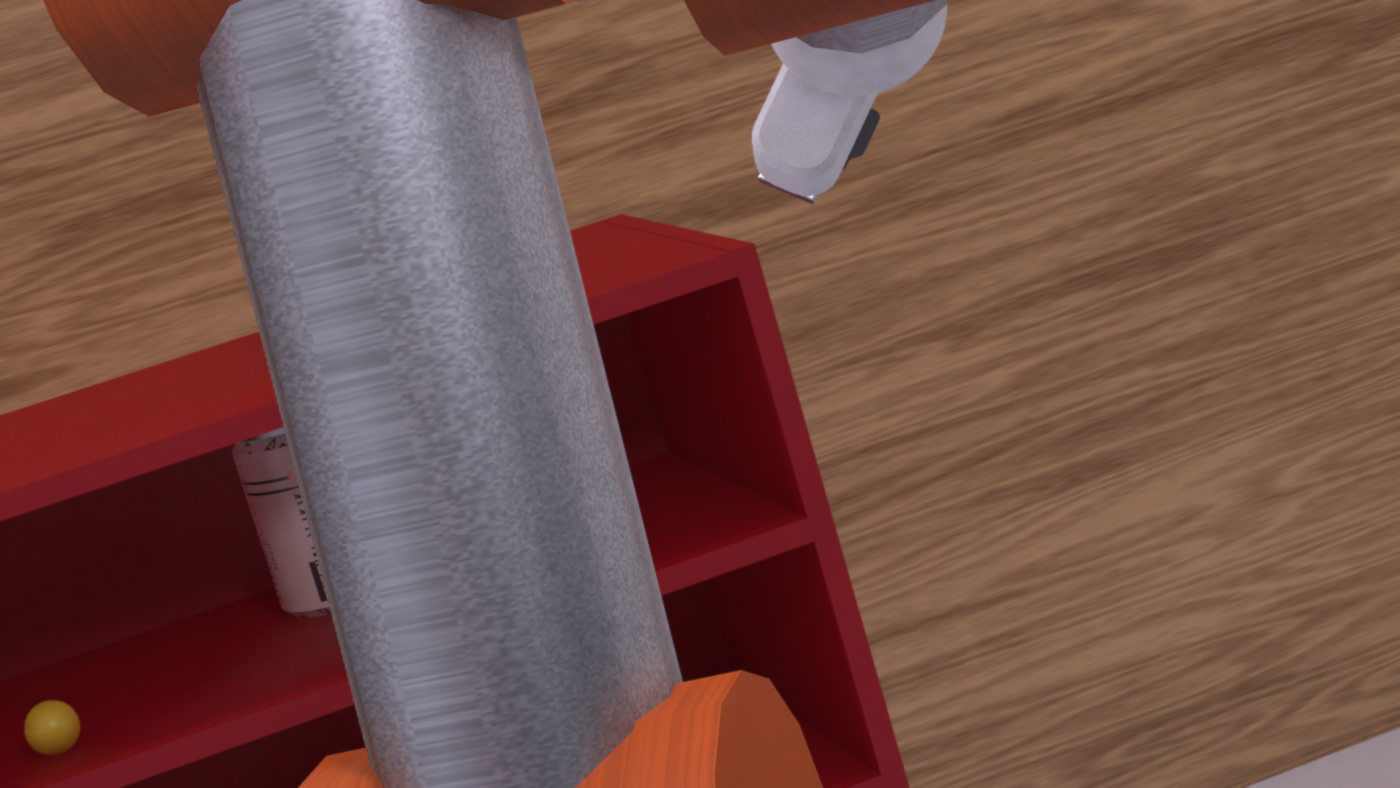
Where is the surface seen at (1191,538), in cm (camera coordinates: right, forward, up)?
(46.3, 301.6, -13.6)

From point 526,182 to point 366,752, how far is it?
0.135 meters

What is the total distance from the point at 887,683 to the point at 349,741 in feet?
3.198

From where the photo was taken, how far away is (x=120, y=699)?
1.856m

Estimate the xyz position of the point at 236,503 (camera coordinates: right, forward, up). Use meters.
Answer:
(-0.293, 2.022, -0.069)

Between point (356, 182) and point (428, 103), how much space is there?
0.073 feet

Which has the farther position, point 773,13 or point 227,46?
point 773,13

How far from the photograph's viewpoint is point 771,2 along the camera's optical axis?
0.924 meters

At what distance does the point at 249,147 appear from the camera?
670 millimetres

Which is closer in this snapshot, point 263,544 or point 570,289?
point 570,289

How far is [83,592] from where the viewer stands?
200.2 cm

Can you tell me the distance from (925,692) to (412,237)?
2.334 m

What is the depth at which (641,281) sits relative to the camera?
1.772 m

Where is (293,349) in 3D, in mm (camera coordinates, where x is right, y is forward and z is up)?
(-86, 675, 9)

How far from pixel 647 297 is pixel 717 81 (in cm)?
109.1

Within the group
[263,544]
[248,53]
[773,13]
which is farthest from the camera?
[263,544]

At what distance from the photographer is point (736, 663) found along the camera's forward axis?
2.108 meters

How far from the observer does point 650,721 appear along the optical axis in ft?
2.215

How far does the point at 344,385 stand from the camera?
2.188ft

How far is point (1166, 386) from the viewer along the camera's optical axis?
2992 millimetres

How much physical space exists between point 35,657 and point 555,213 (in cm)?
138.1

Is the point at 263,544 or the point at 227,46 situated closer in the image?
the point at 227,46

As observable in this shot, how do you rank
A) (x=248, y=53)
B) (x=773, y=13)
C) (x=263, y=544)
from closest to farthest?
(x=248, y=53), (x=773, y=13), (x=263, y=544)
